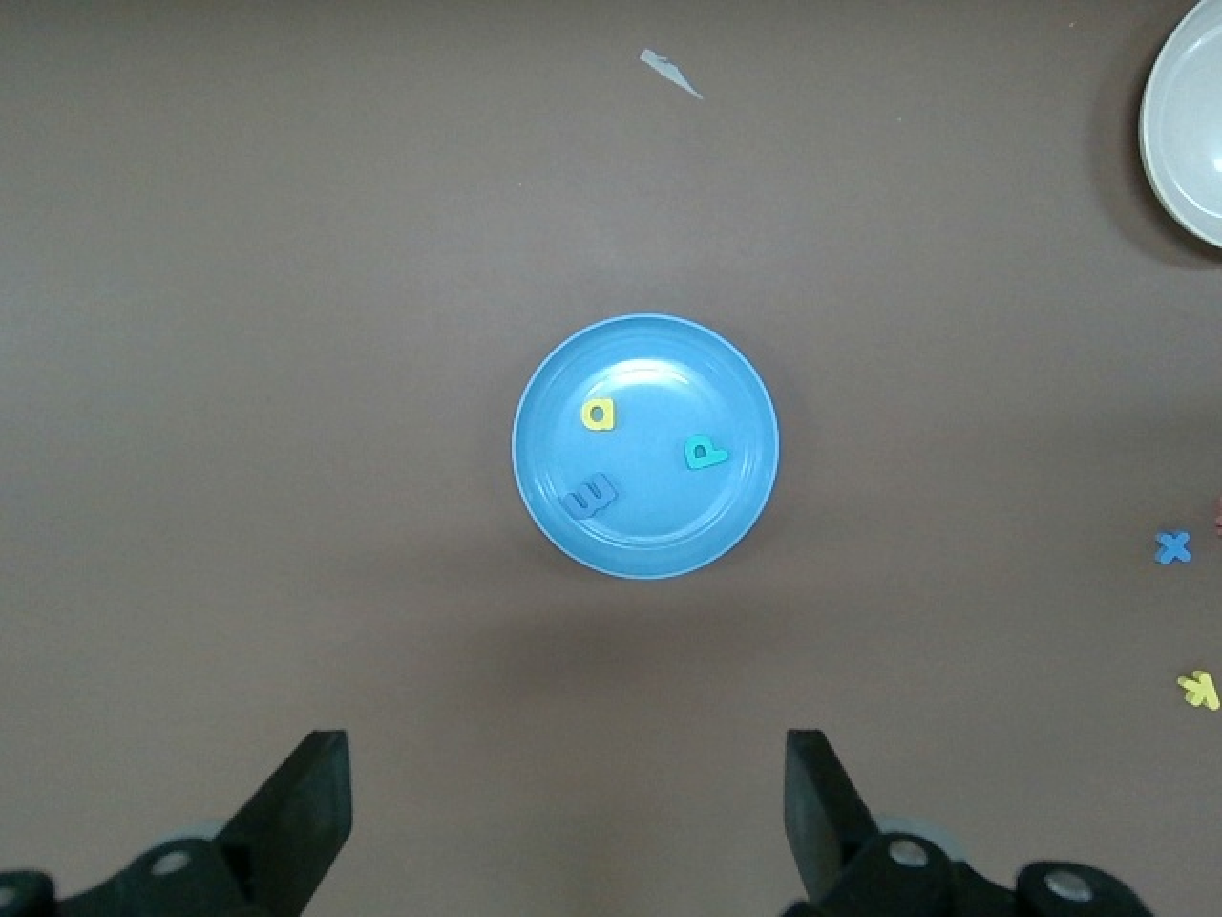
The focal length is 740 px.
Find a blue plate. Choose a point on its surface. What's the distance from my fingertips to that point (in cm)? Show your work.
Where the fingertips would meet: pixel (570, 746), depth ≈ 16.4 cm
Blue plate: pixel (646, 438), depth ≈ 56.5 cm
Ahead = object depth - fingertip depth = 56.5 - 16.4 = 40.1 cm
Right of the fingertips ≈ 3.3 cm
Down from the fingertips ≈ -8.4 cm
Distance = √(ahead² + right² + down²) = √(40.1² + 3.3² + (-8.4)²) = 41.1 cm
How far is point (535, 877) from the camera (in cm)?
61.4
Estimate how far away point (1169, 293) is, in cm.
55.7
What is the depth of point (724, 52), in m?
0.534
